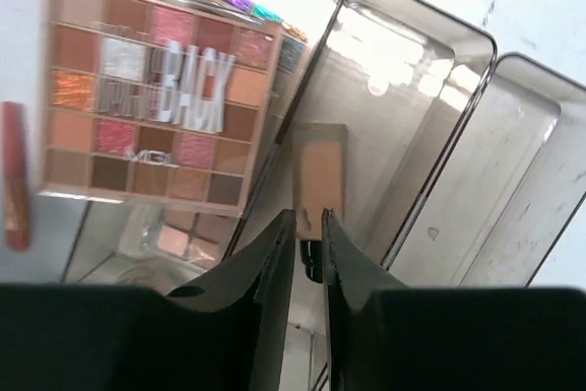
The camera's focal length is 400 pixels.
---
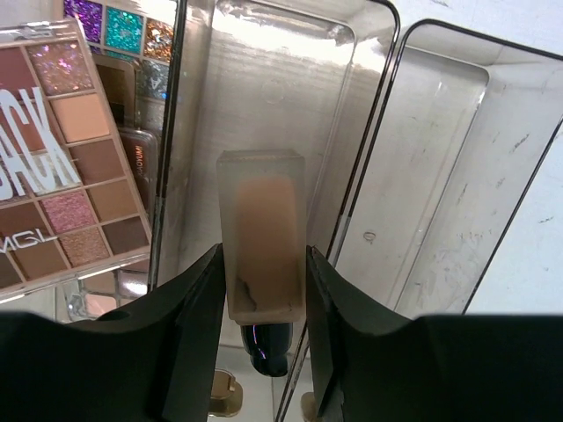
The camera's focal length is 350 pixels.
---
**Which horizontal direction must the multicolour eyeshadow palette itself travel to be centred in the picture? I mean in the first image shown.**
right

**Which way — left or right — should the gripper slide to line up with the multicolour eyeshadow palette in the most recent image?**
left

